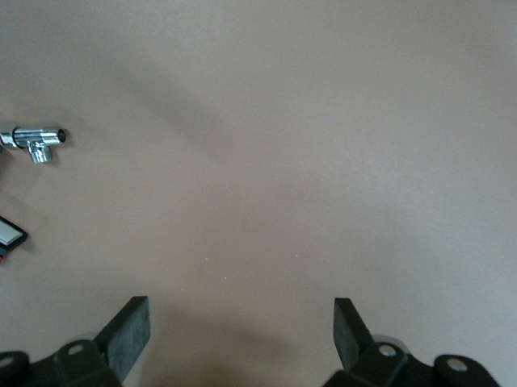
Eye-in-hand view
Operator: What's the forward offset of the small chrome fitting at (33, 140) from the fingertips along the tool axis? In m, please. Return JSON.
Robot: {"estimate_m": 0.174}
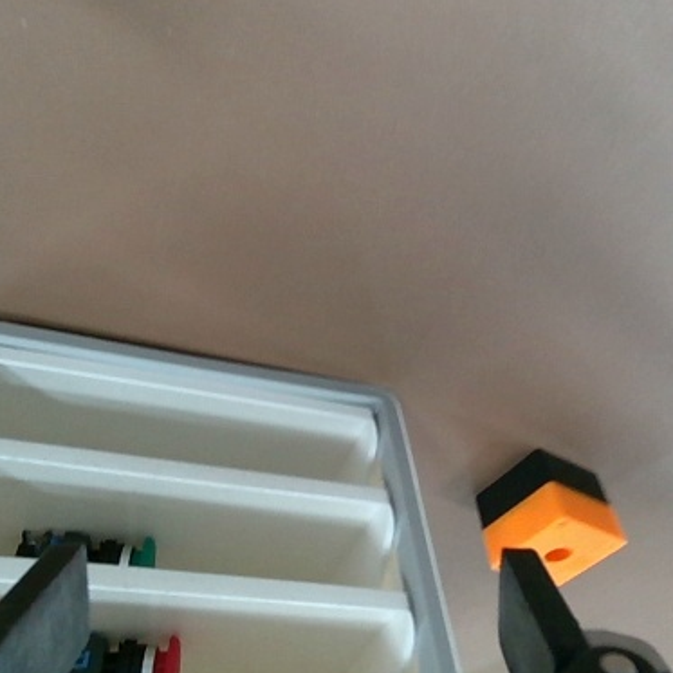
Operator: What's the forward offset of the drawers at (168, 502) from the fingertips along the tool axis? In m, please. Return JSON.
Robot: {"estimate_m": 0.236}
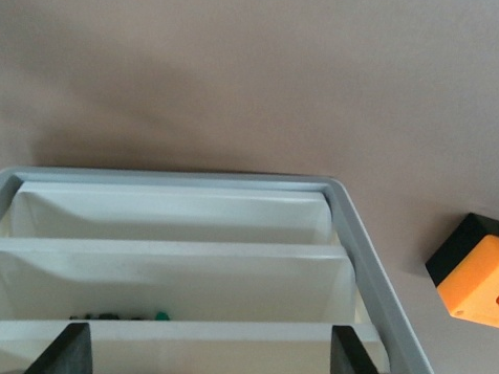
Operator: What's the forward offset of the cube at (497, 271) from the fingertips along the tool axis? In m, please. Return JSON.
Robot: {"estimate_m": 0.176}
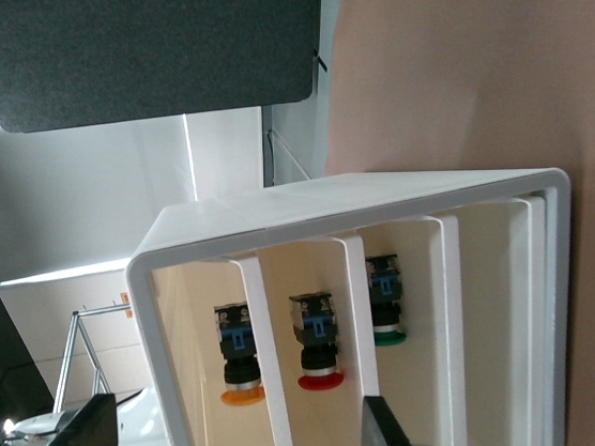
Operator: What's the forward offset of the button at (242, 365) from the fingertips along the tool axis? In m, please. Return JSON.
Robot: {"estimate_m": 0.159}
